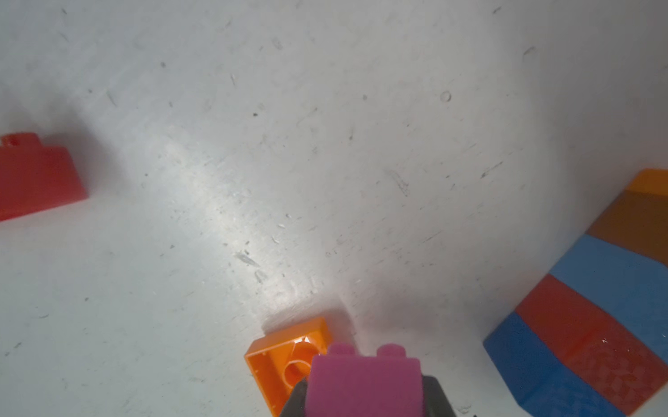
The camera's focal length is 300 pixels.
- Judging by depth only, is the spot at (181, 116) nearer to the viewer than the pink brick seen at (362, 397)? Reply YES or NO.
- NO.
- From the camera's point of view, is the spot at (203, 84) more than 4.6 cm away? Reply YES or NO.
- YES.
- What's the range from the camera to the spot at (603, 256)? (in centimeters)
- Depth: 9.8 cm.
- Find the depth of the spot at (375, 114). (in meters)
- 0.107 m or so.
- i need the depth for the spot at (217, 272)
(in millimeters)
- Approximately 121 mm.
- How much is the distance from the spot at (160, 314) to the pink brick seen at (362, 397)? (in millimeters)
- Around 94 mm, point to point.
